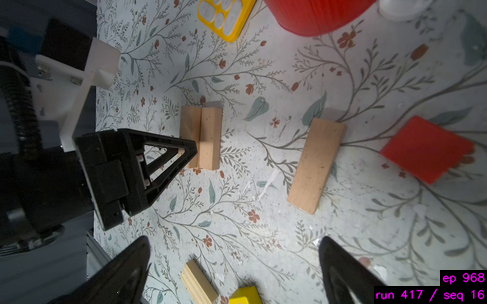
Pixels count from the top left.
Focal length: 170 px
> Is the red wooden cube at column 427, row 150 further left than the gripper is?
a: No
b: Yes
a
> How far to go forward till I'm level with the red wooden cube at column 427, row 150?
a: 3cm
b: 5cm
a
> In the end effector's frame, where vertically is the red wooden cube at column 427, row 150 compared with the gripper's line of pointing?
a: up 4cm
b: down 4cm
a
